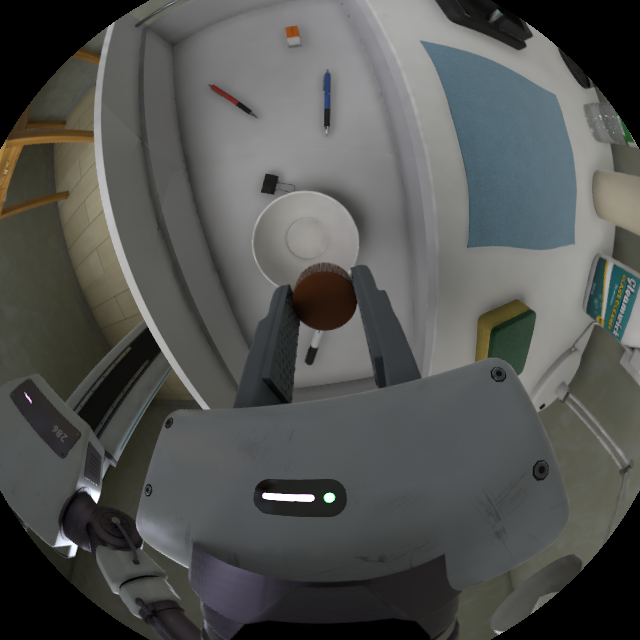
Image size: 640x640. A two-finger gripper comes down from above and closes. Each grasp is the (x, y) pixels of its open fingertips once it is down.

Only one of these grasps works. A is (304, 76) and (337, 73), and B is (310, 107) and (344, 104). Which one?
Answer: B

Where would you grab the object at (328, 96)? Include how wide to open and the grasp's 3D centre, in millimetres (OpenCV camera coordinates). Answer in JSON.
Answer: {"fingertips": [[317, 100], [338, 101]], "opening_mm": 33, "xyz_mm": [12, -346, 221]}

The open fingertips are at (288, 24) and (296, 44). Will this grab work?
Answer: No

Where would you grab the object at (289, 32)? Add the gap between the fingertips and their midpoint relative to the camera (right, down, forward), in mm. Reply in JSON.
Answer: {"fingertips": [[281, 38], [305, 35]], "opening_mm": 43, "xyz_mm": [-46, -495, 136]}

